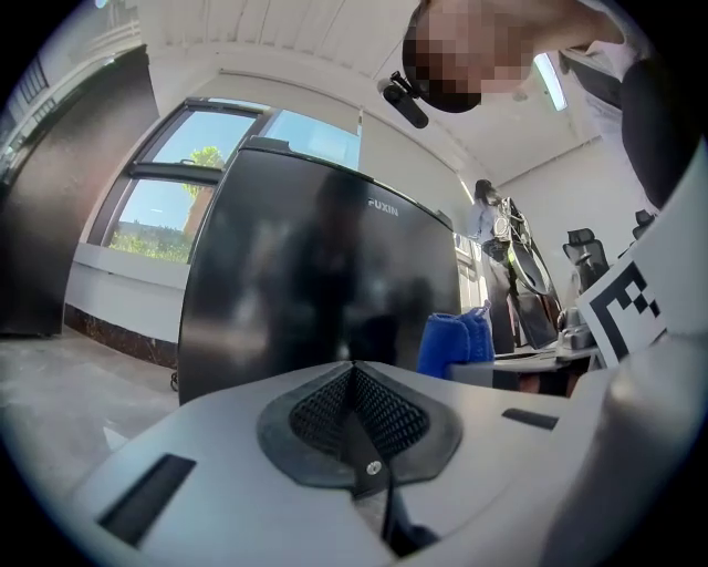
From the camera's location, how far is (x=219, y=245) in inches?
5.20

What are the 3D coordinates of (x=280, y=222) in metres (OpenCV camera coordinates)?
(-0.075, -0.060, 0.160)

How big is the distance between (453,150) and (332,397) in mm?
2987

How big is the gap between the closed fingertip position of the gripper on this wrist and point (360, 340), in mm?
50

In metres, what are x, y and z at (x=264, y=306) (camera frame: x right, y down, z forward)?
(-0.081, 0.024, 0.144)

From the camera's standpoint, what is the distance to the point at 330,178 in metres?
0.197

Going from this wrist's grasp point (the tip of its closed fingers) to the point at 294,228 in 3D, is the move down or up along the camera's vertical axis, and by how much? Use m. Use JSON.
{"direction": "up", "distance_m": 0.106}

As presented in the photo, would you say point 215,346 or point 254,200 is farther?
point 254,200

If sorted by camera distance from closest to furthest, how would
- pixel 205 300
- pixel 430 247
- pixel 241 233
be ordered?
pixel 205 300 < pixel 241 233 < pixel 430 247

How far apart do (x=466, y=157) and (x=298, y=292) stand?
309.3 cm

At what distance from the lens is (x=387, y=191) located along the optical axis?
235 millimetres

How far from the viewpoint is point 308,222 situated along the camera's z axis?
0.167 m

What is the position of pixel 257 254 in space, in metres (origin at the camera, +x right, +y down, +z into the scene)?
(-0.091, -0.025, 0.146)

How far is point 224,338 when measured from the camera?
0.427 ft

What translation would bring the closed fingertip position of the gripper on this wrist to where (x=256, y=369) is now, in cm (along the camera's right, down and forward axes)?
(-9.5, 2.7, 1.9)

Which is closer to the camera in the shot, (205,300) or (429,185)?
(205,300)

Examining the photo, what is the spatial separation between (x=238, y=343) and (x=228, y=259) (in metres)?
0.078

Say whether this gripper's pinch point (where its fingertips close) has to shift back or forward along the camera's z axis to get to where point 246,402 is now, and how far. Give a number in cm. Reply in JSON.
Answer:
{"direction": "back", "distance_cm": 5.3}

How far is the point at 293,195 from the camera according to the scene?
0.563ft

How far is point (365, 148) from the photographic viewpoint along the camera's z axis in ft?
4.358

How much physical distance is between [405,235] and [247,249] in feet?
0.648

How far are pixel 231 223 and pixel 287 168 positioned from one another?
0.096 meters

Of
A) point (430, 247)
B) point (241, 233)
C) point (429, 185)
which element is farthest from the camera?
point (429, 185)

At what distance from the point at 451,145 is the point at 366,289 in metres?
2.867

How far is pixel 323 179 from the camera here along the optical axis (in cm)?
19.3

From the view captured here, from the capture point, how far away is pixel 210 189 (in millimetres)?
861

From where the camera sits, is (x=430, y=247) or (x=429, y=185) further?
(x=429, y=185)
